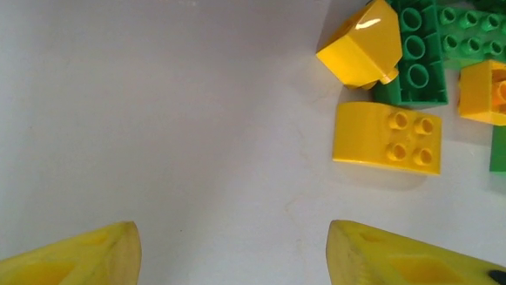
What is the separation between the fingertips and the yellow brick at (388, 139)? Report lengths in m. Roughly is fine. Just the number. 0.11
